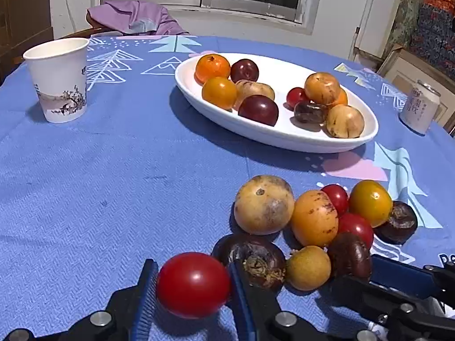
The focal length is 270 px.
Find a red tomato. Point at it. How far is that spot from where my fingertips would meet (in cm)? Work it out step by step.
Where the fingertips would meet: at (191, 272), depth ≈ 13.1 cm
Red tomato: at (193, 285), depth ≈ 10.1 cm
Ahead = object depth - fingertip depth = 10.1 - 13.1 = -3.0 cm
Right of the fingertips ≈ 0.1 cm
Down from the fingertips ≈ -0.2 cm
Straight-line distance = √(ahead² + right² + down²) = √((-3.0)² + 0.1² + (-0.2)²) = 3.0 cm
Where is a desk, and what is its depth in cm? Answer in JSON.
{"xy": [40, 219], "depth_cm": 17.8}
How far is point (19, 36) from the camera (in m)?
0.816
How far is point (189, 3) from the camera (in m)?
1.186
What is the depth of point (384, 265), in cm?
14.0
